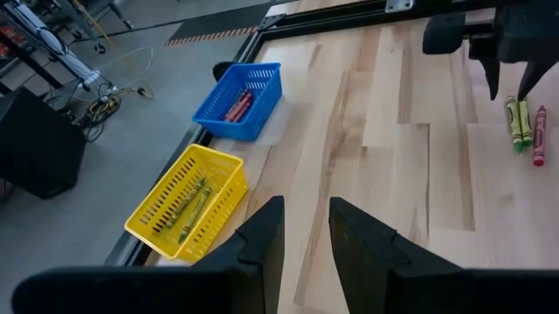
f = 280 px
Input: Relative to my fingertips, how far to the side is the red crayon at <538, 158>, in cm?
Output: right 27.3 cm
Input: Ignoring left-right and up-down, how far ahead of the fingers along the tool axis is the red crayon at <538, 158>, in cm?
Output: ~19.6 cm
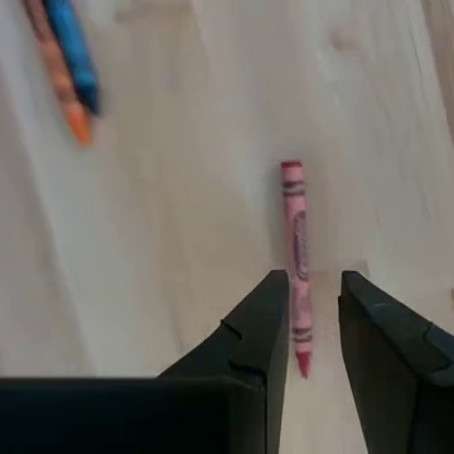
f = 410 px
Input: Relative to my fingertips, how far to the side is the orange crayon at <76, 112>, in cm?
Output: left 9.7 cm
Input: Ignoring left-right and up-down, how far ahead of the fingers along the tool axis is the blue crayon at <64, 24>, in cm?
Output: ~9.0 cm
